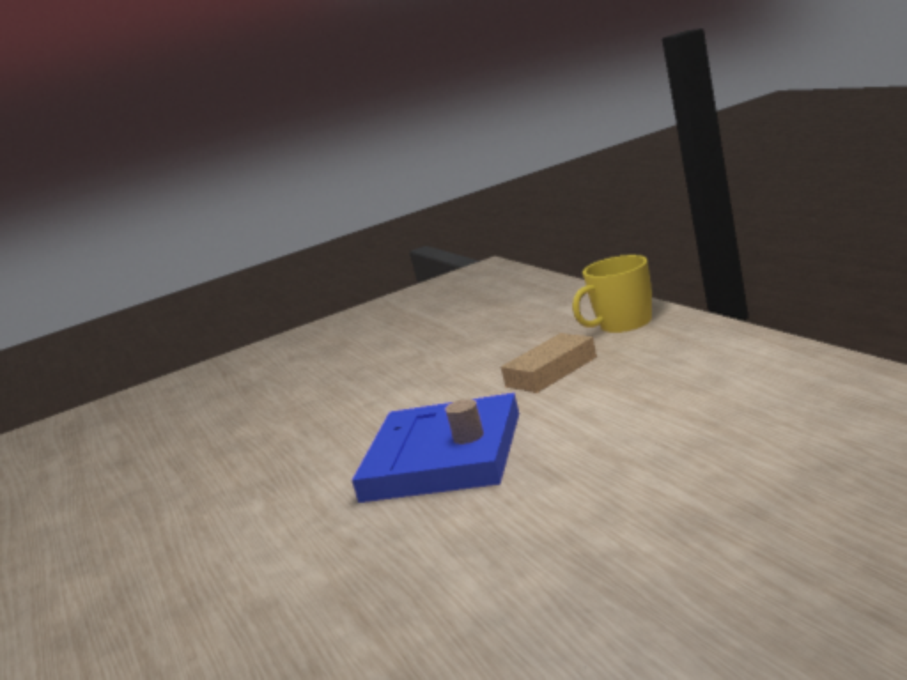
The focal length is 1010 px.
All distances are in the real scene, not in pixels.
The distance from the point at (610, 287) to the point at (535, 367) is 0.176 m.
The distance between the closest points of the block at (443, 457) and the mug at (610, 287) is 0.204 m.
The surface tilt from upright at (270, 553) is 90°.
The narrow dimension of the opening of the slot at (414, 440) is 0.025 m.
